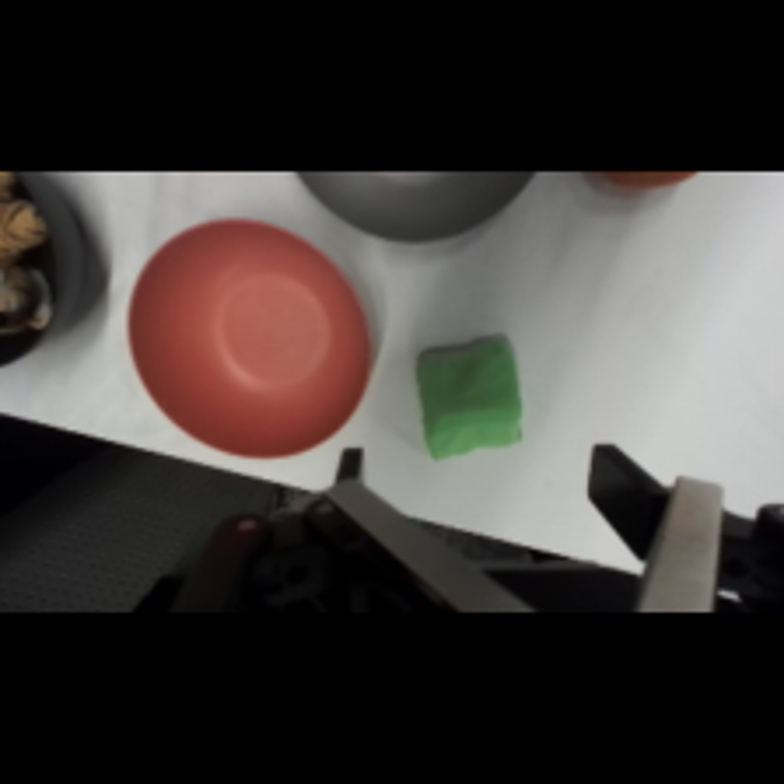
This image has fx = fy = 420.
I'm trying to figure out the layout here. Is the pink bowl at 250,337 on the left or the right of the green triangle at 470,397 in the photo?
Left
The gripper's maximum opening is 19 centimeters. Is the green triangle at 470,397 too wide to go between the fingers? Answer yes or no.
No
